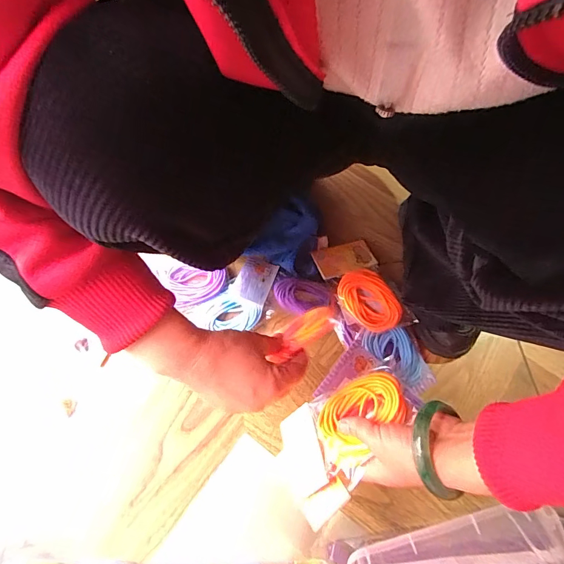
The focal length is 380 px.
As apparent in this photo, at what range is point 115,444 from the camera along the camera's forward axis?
47.5cm

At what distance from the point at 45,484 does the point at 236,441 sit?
0.757 ft

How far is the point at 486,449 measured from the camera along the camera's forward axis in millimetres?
262

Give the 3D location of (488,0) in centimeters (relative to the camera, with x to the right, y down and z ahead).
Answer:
(8.6, -11.7, 15.8)

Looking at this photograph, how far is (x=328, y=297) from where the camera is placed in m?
0.531

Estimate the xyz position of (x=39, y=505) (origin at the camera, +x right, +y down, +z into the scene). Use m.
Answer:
(-0.286, 0.263, 0.448)

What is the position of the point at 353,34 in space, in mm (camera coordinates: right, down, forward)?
(37, -126, 194)

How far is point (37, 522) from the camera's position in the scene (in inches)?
17.46

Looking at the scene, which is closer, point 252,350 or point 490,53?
point 490,53

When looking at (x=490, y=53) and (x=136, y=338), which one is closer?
(x=490, y=53)

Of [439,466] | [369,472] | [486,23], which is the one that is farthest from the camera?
[369,472]

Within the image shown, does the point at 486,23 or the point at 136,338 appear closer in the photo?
the point at 486,23

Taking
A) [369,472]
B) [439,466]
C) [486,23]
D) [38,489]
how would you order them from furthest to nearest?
[38,489], [369,472], [439,466], [486,23]

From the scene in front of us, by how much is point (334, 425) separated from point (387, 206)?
0.380 meters

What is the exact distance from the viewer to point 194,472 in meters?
0.466

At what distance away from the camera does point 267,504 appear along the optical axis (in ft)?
1.490

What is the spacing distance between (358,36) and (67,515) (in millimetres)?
553

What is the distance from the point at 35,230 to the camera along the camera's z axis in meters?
0.247

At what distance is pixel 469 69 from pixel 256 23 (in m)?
0.105

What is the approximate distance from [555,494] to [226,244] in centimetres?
25.6

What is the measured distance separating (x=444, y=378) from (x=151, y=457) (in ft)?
1.296

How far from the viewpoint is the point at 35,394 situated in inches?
18.99

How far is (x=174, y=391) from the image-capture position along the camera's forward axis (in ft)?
1.642
